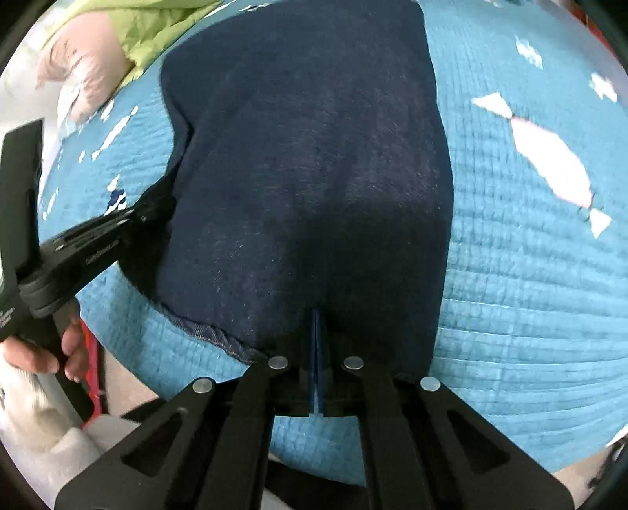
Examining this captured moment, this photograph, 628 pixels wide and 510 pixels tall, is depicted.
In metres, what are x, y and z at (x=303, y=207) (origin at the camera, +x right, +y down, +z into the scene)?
(-0.007, -0.033, 0.161)

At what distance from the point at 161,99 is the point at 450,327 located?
0.521 metres

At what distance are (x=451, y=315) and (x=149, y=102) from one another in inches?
22.25

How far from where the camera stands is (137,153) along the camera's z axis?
27.8 cm

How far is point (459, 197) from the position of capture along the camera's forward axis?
5.76 inches

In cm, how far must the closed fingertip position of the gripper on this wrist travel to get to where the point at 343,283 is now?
3.3

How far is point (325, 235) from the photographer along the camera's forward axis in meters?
0.156

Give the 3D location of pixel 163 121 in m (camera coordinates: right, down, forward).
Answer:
(-0.233, -0.208, 0.278)

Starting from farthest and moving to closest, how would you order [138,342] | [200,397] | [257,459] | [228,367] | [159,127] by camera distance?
[159,127], [138,342], [228,367], [200,397], [257,459]

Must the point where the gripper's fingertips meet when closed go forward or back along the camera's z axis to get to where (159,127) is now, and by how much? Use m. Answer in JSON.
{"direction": "forward", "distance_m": 0.148}

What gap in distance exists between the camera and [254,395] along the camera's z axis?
6.6 cm

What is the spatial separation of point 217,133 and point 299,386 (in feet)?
0.713

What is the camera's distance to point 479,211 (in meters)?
0.141

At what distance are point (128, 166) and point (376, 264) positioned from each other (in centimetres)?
38.3

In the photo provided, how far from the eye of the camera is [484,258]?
13.3 centimetres

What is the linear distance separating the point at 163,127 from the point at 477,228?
0.403 metres

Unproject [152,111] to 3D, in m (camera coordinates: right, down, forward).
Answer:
(-0.292, -0.260, 0.303)

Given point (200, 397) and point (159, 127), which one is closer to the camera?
point (200, 397)

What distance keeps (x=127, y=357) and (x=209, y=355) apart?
0.141 m

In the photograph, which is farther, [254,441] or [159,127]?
[159,127]

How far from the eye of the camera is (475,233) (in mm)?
138

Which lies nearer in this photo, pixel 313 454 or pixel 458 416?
pixel 458 416

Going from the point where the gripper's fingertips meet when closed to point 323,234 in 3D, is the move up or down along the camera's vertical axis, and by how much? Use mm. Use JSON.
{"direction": "up", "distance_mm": 50}

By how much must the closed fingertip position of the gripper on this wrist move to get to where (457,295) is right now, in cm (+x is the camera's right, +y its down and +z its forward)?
(9.0, -1.1, 0.4)

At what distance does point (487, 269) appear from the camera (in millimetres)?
131

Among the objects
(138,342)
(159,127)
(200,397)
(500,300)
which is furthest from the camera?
(159,127)

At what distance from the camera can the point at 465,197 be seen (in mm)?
145
